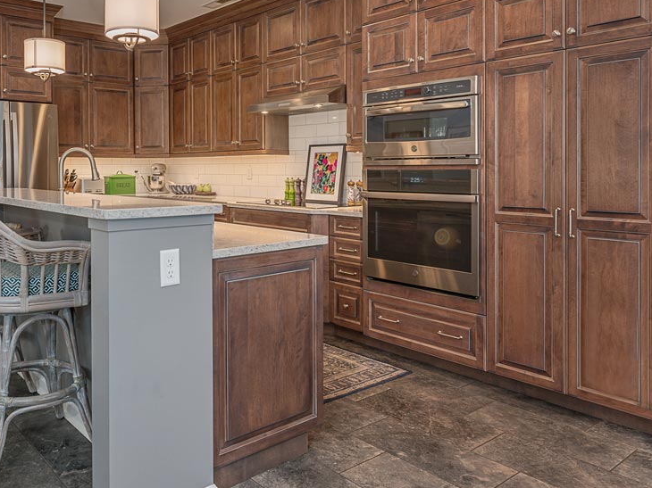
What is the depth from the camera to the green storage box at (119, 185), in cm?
621.5
